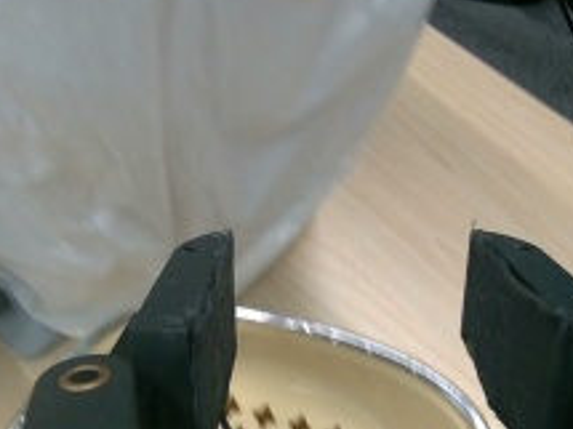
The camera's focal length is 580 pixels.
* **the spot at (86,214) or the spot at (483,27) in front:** the spot at (86,214)
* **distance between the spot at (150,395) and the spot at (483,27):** 1.742m
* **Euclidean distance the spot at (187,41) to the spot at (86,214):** 0.068m
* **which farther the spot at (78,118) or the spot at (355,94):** the spot at (355,94)
